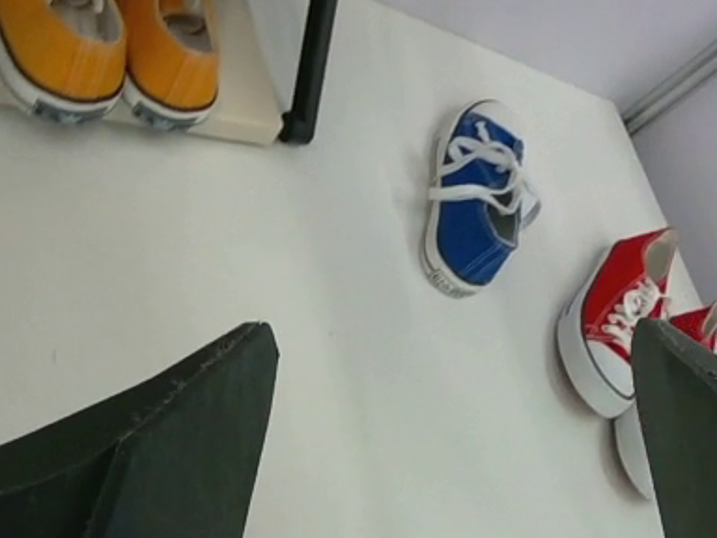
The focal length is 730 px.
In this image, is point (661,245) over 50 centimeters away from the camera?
Yes
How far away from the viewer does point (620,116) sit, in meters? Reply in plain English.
Seen from the camera, point (620,116) lies at a depth of 1.036 meters.
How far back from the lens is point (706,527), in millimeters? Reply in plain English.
Seen from the camera, point (706,527) lies at a depth of 101 millimeters.
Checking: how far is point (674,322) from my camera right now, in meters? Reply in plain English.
Seen from the camera, point (674,322) lies at a depth of 0.729 meters.
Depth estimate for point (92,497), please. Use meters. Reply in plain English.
From where the picture was taken, point (92,497) is about 0.081 meters away.
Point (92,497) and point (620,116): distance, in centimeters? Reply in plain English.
The distance of point (92,497) from point (620,116) is about 107.1 centimeters.
